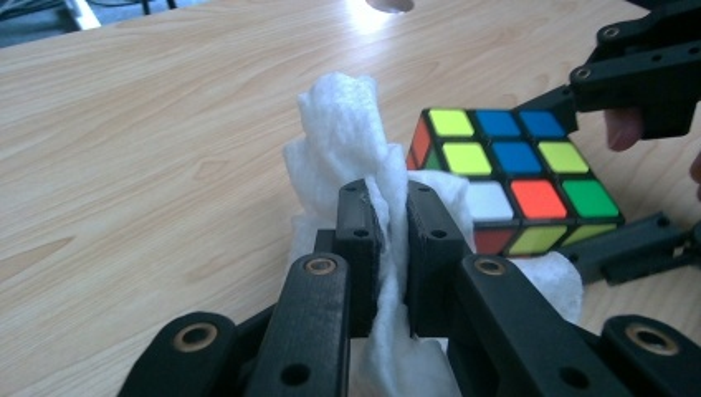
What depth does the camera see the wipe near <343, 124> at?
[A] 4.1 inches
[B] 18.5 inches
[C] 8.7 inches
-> [A] 4.1 inches
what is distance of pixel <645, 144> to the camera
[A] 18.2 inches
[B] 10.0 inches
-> [B] 10.0 inches
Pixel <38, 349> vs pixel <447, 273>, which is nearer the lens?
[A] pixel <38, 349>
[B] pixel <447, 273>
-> [B] pixel <447, 273>
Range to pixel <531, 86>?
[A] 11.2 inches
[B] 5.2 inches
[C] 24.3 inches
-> [A] 11.2 inches
